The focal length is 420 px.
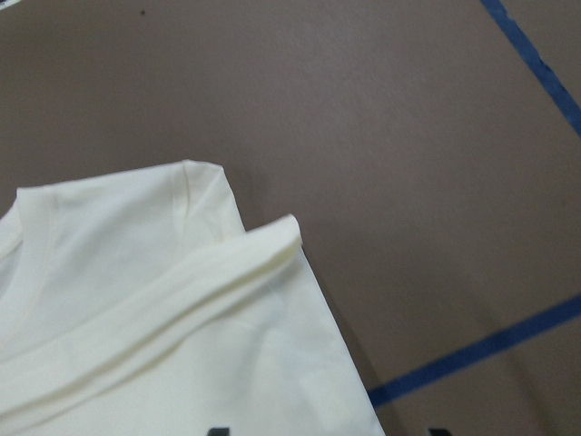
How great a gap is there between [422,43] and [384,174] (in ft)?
0.305

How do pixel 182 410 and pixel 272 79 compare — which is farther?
pixel 272 79

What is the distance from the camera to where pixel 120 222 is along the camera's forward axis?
290 millimetres

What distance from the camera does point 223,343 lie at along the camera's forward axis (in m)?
0.257

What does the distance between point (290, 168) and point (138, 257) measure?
118 mm

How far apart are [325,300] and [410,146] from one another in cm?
10.8

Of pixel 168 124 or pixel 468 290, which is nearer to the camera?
pixel 468 290

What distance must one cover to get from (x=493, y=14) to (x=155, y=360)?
12.12 inches

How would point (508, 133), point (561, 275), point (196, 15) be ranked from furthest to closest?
1. point (196, 15)
2. point (508, 133)
3. point (561, 275)

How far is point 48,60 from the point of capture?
1.095 ft

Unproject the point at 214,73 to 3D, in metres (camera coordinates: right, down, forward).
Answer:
(-0.055, -0.103, 0.301)

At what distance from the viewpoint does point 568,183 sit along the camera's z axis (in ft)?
0.781

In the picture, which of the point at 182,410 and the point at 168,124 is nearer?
the point at 182,410

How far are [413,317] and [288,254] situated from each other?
81 mm

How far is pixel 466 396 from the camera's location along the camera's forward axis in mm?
225

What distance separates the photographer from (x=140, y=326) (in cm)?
27.0

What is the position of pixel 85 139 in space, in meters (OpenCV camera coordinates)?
(-0.152, -0.057, 0.310)

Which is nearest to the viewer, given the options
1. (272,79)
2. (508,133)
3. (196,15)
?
(508,133)

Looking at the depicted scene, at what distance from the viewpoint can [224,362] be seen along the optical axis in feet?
0.834

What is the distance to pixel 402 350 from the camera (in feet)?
0.775

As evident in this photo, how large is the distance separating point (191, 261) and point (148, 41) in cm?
17.4

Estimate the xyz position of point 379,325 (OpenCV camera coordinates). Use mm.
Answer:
(51, 63, 242)

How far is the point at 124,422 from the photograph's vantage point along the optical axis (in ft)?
0.847
